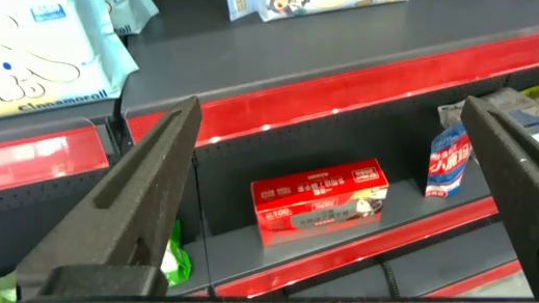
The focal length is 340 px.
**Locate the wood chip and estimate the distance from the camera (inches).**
I can't tell, because I don't see any wood chip.

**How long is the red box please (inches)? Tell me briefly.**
It's about 9.4 inches long.

